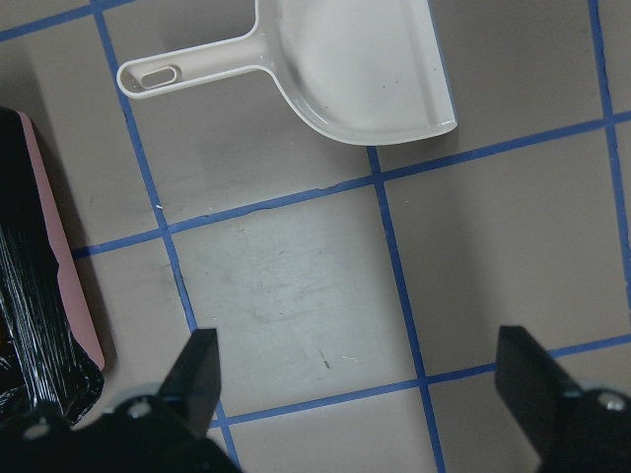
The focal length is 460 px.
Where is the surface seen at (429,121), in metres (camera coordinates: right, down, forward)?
(0.108, -0.115, 0.469)

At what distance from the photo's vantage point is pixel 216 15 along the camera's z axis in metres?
0.46

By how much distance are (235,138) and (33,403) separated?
320mm

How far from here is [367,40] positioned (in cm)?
45.9

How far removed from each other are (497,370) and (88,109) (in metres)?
0.49

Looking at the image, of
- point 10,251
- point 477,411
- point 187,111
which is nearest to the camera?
point 10,251

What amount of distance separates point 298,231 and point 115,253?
205 mm

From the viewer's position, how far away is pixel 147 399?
0.10 metres

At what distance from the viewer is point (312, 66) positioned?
18.35 inches

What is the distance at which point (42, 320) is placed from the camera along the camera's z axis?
437mm

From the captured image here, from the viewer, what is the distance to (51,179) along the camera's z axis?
1.638 feet

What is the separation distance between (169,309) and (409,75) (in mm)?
362

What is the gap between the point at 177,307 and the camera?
1.701 ft

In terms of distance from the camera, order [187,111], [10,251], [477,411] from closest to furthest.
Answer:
1. [10,251]
2. [187,111]
3. [477,411]

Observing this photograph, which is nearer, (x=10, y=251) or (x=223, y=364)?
(x=10, y=251)

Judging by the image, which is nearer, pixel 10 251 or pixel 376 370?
pixel 10 251

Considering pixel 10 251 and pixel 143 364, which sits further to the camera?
pixel 143 364

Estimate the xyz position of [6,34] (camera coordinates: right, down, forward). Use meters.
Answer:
(-0.329, -0.208, 0.476)

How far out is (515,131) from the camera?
471mm

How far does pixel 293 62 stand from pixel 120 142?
20.1 centimetres

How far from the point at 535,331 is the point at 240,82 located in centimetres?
41.5

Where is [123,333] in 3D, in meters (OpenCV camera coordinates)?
(-0.228, 0.113, 0.526)

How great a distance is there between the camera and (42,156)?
495 millimetres
